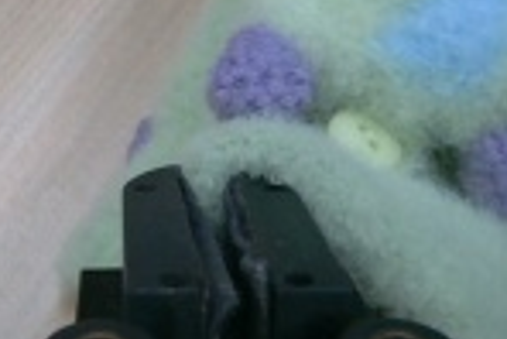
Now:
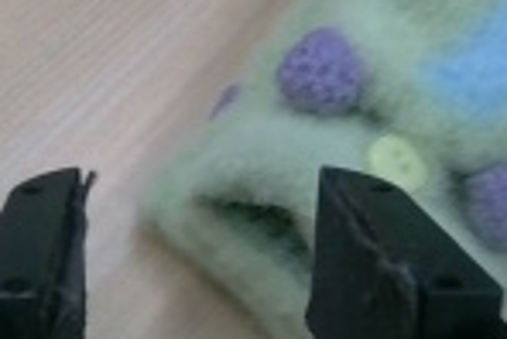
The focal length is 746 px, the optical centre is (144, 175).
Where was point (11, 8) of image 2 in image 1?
out of view
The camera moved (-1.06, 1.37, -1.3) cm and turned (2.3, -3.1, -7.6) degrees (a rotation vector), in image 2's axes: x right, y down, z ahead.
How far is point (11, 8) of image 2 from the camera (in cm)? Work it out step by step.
In image 1: out of view, so can't triangulate
Depth by eye ≈ 19.1 cm
